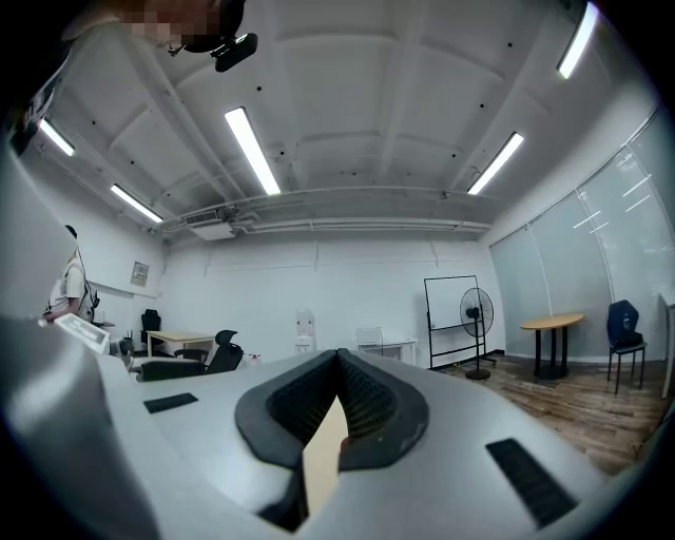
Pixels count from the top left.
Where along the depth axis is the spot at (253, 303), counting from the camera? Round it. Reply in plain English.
The spot at (253, 303) has a depth from the camera of 275 centimetres.
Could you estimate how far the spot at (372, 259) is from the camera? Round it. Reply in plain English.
In camera coordinates, the spot at (372, 259) has a depth of 298 centimetres.
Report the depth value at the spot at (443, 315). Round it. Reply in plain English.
The z-distance from the camera to the spot at (443, 315) is 239 centimetres.
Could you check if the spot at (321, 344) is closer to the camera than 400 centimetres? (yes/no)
Yes
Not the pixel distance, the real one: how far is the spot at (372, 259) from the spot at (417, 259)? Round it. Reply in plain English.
distance from the spot at (372, 259) to the spot at (417, 259) is roughly 90 centimetres
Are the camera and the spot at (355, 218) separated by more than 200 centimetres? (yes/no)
Yes
